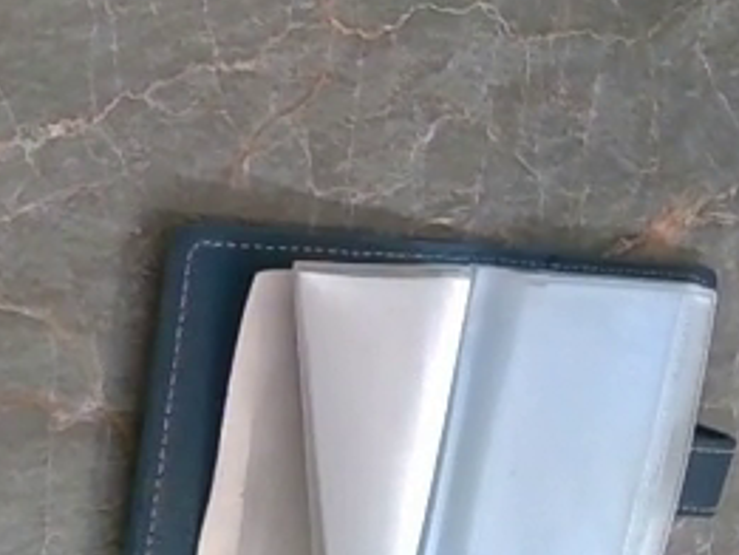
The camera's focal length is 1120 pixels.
Operator: What is the distance between the point at x=261, y=528 and the point at x=344, y=256, measured point to point? Answer in cm.
Robot: 5.8
Operator: Distance between the point at x=38, y=301 and the point at x=261, y=431 please
Answer in cm.
Robot: 5.3
Operator: Please report the distance between the lens and the point at x=344, y=256. Answer in cm.
Robot: 23.2
Operator: What is the distance between the point at x=352, y=49 and the point at x=584, y=426, measured point to point? Answer in cm.
Robot: 10.6
Operator: The point at x=584, y=426 — depth? Answer in cm.
Robot: 27.1
Operator: What depth would a depth sensor at the camera report for the point at x=38, y=301? Answer in cm.
Robot: 19.8
